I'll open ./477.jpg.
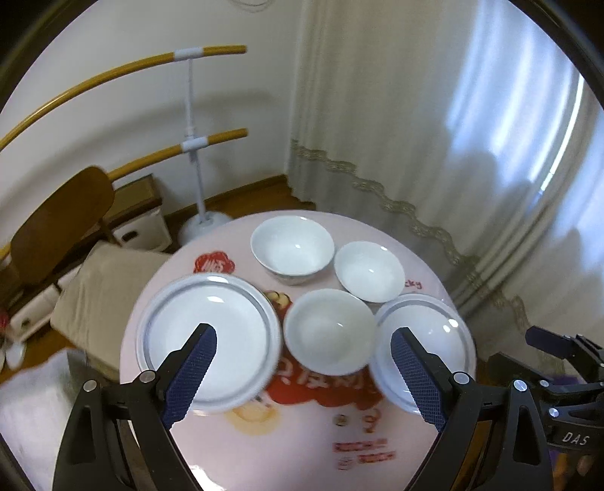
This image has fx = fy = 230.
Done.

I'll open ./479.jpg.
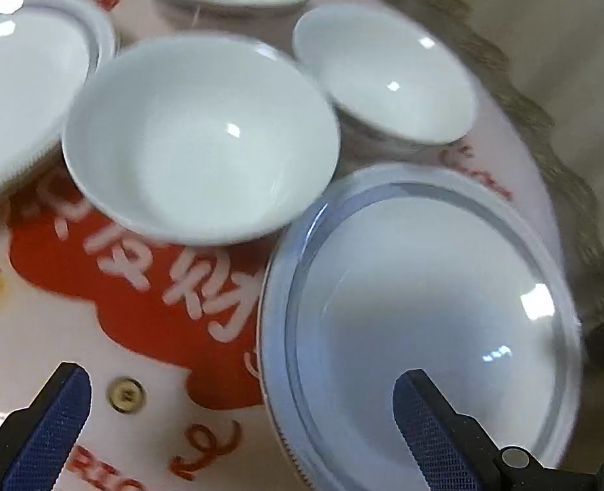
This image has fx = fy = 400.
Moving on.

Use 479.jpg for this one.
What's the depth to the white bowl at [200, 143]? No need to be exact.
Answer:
About 0.23 metres.
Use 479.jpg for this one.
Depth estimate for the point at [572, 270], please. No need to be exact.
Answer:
About 0.90 metres.
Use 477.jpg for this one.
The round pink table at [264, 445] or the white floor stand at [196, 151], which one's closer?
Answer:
The round pink table.
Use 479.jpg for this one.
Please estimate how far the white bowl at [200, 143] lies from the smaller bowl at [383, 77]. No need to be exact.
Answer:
About 0.16 metres.
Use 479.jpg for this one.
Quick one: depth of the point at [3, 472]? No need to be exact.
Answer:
About 0.05 metres.
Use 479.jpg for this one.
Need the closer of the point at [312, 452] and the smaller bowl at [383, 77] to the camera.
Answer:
The point at [312, 452].
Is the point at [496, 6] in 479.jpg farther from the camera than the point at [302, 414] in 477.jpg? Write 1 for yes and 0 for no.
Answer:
1
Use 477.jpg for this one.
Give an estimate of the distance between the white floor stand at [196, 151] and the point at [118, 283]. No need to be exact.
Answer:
About 0.71 metres.
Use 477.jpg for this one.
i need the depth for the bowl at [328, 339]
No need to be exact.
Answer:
About 0.35 metres.
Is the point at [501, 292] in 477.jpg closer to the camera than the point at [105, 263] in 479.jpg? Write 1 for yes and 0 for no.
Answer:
0
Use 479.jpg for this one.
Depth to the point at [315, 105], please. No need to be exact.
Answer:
About 0.23 metres.
